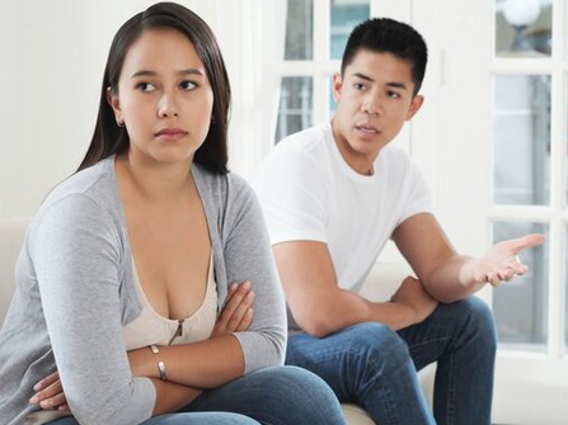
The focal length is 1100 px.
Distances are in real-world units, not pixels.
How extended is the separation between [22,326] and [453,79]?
205 cm

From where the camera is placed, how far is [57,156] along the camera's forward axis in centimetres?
370

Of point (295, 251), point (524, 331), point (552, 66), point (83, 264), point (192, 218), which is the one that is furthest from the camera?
point (524, 331)

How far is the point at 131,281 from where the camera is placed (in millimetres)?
1677

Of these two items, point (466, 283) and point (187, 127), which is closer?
point (187, 127)

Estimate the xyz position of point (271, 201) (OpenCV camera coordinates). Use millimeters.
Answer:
(-27, -24, 2327)

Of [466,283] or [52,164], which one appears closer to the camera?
[466,283]

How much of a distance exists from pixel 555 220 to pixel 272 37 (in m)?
1.04

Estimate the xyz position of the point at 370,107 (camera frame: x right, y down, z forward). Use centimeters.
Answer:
(19, -23, 241)

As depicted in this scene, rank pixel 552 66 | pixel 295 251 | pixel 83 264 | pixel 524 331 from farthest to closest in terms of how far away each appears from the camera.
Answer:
pixel 524 331 → pixel 552 66 → pixel 295 251 → pixel 83 264

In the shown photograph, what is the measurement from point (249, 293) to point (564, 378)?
1830 mm

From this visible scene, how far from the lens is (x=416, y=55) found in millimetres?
2486

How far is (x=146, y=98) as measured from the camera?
1736mm

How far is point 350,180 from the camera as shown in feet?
8.03

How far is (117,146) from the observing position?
182cm

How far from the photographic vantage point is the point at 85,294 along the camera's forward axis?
156 centimetres

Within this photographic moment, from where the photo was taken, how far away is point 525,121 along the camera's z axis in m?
3.44

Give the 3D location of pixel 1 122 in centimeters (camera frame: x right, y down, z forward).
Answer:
(-95, -30, 372)

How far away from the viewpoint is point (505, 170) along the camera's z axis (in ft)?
12.2

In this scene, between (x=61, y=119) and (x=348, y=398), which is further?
(x=61, y=119)

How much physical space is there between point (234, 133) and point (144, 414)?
1.92 m

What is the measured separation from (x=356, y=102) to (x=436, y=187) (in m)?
1.05

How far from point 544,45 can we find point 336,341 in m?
1.63
